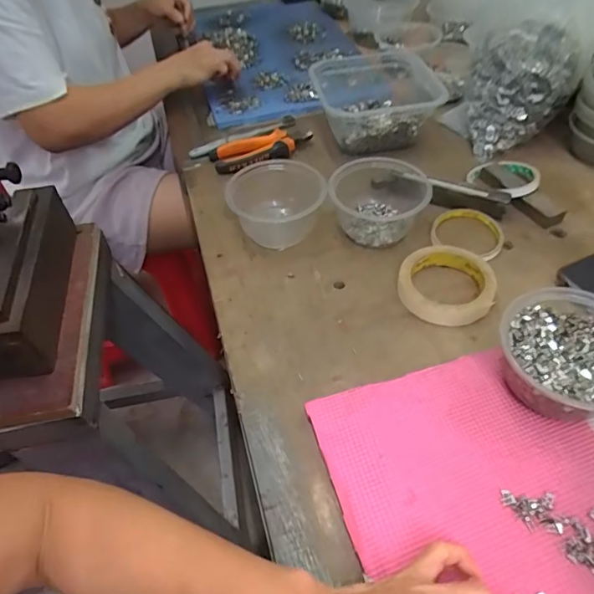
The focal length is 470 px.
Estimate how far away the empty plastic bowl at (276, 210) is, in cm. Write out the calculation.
Opposite edges: (224, 195), (326, 195)
Real span parallel to the image plane ~ 12.4 cm
Apparent span = 326 - 224 = 102 px
Distance from the camera = focal length * real span / apparent span = 470 * 12.4 / 102 = 57.1 cm
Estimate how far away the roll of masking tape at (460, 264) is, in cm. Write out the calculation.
Opposite edges: (397, 286), (497, 286)
Real span parallel to the image plane ~ 10.7 cm
Apparent span = 497 - 397 = 100 px
Distance from the camera = focal length * real span / apparent span = 470 * 10.7 / 100 = 50.3 cm
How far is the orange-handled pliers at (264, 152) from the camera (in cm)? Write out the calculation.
Opposite edges: (213, 162), (313, 135)
Real span parallel to the image plane ~ 15.2 cm
Apparent span = sqrt((313 - 213)**2 + (162 - 135)**2) = 104 px
Distance from the camera = focal length * real span / apparent span = 470 * 15.2 / 104 = 68.7 cm
